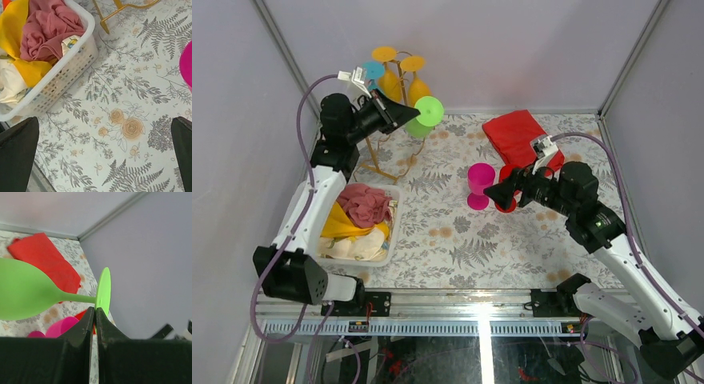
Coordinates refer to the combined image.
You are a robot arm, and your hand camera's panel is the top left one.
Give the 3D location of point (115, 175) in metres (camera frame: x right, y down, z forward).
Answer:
(0.033, 0.137, 0.443)

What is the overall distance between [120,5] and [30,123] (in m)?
0.457

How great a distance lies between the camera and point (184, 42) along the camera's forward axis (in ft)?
1.566

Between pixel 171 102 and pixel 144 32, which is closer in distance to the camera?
pixel 171 102

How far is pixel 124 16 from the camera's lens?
0.576 metres

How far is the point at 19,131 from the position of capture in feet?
0.392

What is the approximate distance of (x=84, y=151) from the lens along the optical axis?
0.490 meters

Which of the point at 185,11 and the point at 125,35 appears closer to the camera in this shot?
the point at 185,11

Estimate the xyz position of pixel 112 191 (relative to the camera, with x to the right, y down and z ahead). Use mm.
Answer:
(28, 161, 435)

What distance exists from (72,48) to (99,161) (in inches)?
8.28

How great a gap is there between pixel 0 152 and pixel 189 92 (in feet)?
1.289

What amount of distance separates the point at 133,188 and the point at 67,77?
24.7cm

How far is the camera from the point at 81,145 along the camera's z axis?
497mm

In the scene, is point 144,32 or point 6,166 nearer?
point 6,166

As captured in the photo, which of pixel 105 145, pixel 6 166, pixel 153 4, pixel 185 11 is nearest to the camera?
pixel 6 166

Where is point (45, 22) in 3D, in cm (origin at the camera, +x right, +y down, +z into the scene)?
(-10.2, -15.0, 52.2)

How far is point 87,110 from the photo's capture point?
0.522 meters

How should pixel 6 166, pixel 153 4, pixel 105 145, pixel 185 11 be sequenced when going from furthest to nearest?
1. pixel 153 4
2. pixel 185 11
3. pixel 105 145
4. pixel 6 166

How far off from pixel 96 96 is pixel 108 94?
0.086 feet

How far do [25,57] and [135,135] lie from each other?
0.259m

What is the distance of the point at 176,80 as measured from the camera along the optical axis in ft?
1.497

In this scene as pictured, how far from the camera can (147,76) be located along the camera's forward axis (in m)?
0.487

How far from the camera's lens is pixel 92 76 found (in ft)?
1.802
